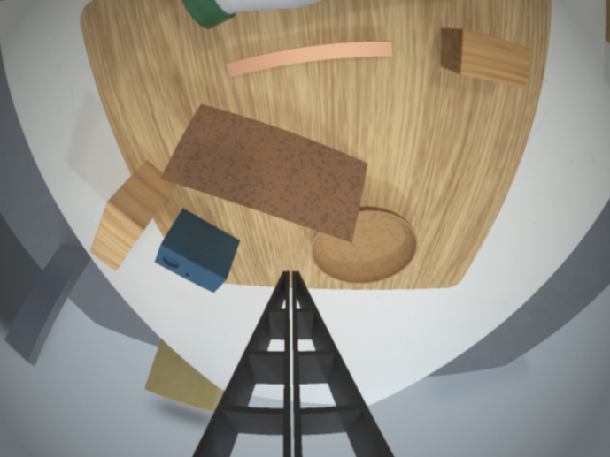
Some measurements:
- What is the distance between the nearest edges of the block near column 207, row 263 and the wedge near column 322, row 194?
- 0.069 meters.
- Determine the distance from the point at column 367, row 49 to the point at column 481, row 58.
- 0.060 meters.
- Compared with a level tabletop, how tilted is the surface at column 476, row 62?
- 0 degrees.
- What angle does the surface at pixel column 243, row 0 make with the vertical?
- 40 degrees.
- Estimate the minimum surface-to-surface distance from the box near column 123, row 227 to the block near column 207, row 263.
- 0.017 meters.
